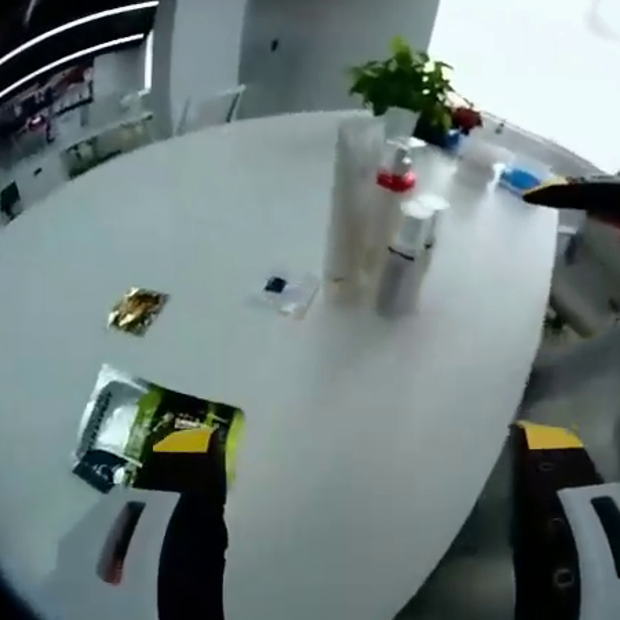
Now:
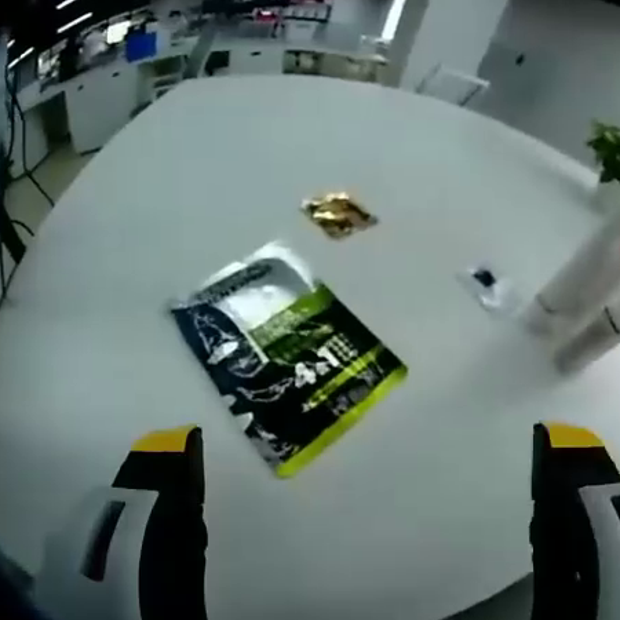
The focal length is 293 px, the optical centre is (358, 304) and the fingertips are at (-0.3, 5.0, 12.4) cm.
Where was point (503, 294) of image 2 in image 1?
[298, 289]
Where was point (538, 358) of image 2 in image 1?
[359, 323]
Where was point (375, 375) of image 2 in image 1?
[223, 427]
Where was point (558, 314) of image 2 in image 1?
[355, 274]
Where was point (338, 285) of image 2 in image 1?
[159, 377]
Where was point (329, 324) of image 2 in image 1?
[168, 411]
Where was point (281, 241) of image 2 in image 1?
[107, 366]
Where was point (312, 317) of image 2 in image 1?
[154, 414]
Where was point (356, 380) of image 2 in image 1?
[213, 440]
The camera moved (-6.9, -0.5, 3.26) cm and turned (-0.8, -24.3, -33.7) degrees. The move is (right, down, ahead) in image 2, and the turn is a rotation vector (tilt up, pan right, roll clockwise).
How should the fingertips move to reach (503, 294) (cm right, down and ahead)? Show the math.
Match in image 1: (298, 289)
Lens distortion: too large to triangulate
Depth by eye ≈ 29.1 cm
Right of the camera ≈ 15.9 cm
Down from the camera ≈ -1.2 cm
From the fingertips = (right, down, depth) − fingertips = (15.9, -1.2, 29.1) − (-0.3, 5.0, 12.4) = (16.2, -6.2, 16.7) cm
Would closing now pinch that exact spot? no
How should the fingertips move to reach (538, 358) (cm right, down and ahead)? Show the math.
Match in image 1: (359, 323)
Lens distortion: too large to triangulate
Depth by eye ≈ 24.9 cm
Right of the camera ≈ 18.0 cm
Down from the camera ≈ 5.4 cm
From the fingertips = (right, down, depth) − fingertips = (18.0, 5.4, 24.9) − (-0.3, 5.0, 12.4) = (18.3, 0.4, 12.5) cm
Would closing now pinch that exact spot? no
